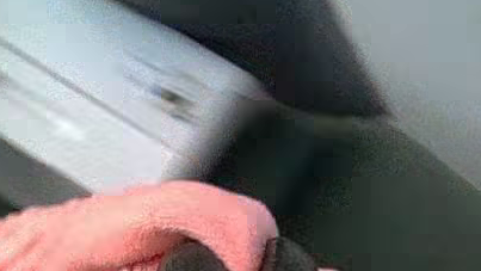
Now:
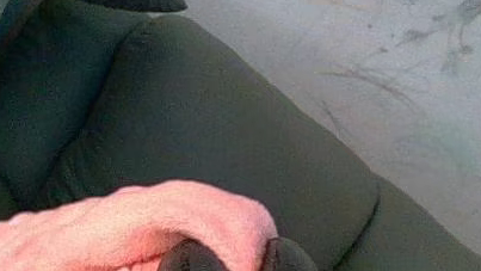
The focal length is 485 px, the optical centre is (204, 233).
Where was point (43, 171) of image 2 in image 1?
hidden
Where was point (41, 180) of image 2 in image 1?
hidden
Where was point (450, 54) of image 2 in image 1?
out of view
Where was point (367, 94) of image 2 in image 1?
out of view
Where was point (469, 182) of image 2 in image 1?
out of view
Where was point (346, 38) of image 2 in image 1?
out of view
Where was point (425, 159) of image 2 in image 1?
out of view
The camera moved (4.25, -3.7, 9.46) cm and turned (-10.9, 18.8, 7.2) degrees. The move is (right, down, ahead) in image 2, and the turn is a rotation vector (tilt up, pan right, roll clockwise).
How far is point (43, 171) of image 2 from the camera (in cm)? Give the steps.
In image 1: hidden, so can't triangulate
Estimated depth ≈ 80.0 cm
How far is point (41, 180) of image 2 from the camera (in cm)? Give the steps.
In image 1: hidden, so can't triangulate
Estimated depth ≈ 80.1 cm
